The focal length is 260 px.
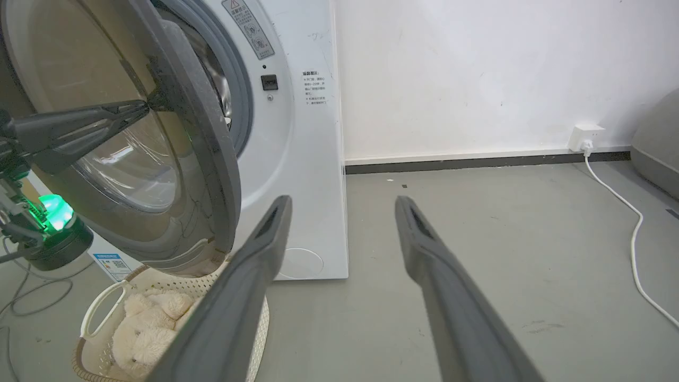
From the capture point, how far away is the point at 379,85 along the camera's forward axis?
2.816ft

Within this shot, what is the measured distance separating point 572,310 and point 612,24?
868 millimetres

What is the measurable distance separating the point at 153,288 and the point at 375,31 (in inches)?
34.86

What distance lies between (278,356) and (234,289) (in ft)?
1.83

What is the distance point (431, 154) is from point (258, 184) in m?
0.73

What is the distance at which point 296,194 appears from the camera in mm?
477

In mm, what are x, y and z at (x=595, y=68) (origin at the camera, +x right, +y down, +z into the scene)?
(864, -405, 823)

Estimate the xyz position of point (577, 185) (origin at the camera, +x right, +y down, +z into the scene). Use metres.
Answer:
(0.854, -0.012, 0.895)

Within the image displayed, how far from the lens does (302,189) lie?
1.543ft

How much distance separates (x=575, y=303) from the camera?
1.824 feet

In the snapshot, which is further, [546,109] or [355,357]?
[546,109]

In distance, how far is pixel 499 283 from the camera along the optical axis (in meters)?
0.62

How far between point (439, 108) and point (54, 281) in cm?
131.2

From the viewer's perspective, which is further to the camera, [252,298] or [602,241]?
[602,241]

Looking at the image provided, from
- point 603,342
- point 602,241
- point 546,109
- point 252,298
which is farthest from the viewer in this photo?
point 546,109

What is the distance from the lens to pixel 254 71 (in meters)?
0.37

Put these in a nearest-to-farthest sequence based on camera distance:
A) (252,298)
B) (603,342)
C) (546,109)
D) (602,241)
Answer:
(252,298), (603,342), (602,241), (546,109)

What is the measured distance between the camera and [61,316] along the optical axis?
2.015ft

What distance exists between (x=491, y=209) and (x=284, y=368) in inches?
29.22

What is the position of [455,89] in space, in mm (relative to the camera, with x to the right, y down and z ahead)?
(393, -335, 866)

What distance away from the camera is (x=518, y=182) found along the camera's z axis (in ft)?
3.09

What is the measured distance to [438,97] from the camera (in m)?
0.88
